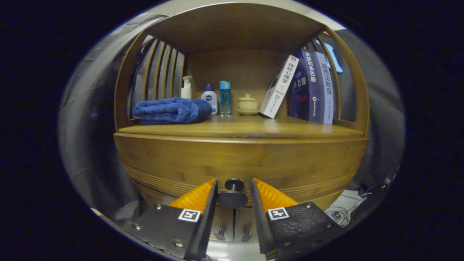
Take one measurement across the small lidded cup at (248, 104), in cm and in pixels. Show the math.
Real span ~ 7.0 cm
Edge pixels: (237, 104), (258, 104)
Apparent span = 258 - 237 = 21 px
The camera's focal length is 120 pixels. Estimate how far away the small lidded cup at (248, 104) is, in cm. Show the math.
Distance from the camera = focal length * real span / apparent span = 120 * 7.0 / 21 = 40.0 cm
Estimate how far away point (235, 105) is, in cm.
48.6
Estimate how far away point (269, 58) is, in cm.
41.2
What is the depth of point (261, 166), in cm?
14.7
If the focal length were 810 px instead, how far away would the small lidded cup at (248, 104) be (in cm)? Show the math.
Distance from the camera = focal length * real span / apparent span = 810 * 7.0 / 21 = 270.0 cm
